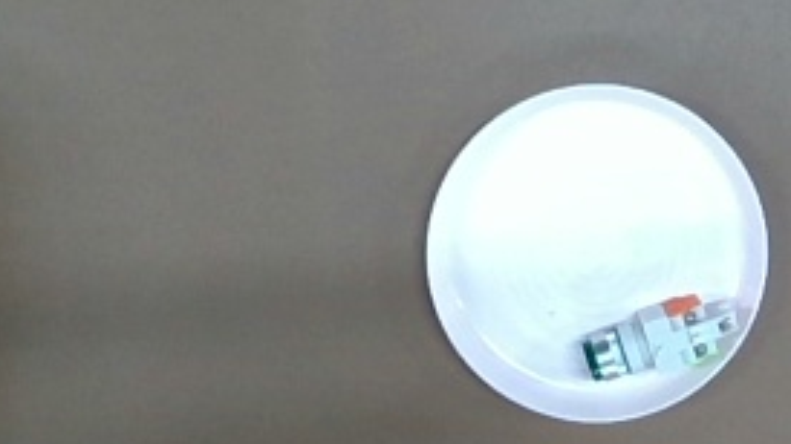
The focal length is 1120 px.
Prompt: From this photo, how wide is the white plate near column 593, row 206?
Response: 0.185 m.

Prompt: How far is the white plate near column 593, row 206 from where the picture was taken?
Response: 0.615 m.

